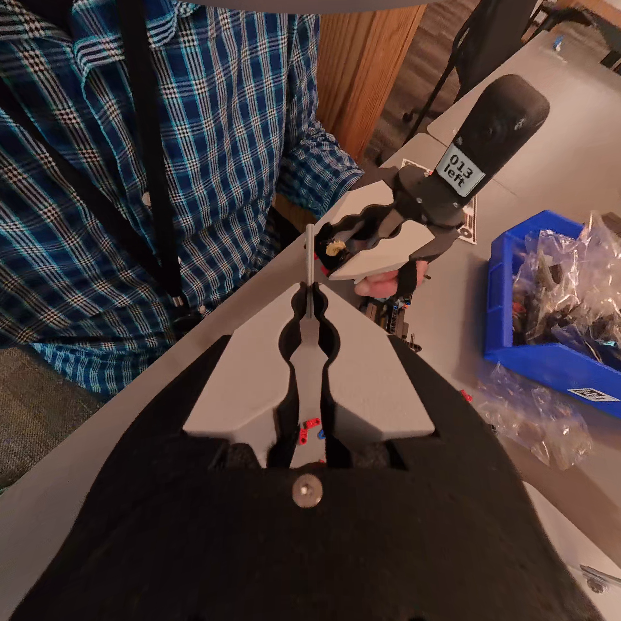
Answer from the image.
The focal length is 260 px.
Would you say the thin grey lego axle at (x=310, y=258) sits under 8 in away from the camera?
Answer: Yes.
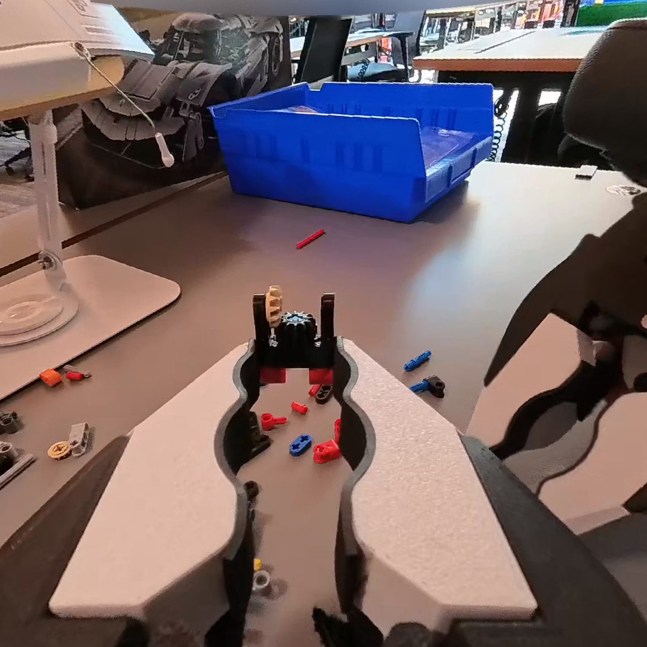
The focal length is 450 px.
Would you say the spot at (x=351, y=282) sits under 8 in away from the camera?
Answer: No.
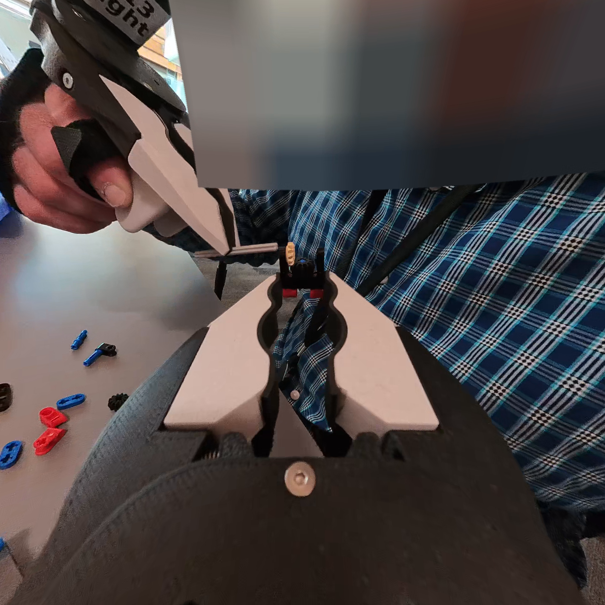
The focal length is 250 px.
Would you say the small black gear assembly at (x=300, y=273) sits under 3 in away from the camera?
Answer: No.
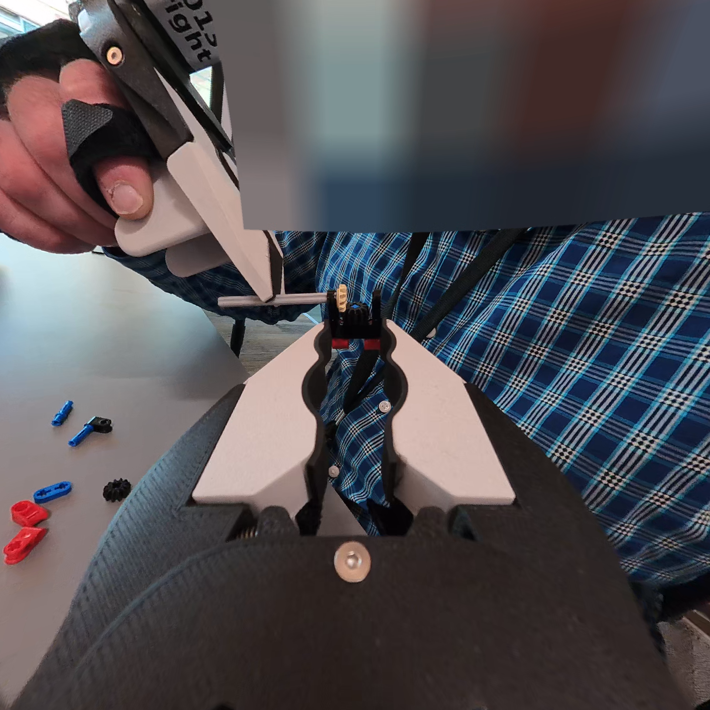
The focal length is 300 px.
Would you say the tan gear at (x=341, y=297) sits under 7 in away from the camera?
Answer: Yes.
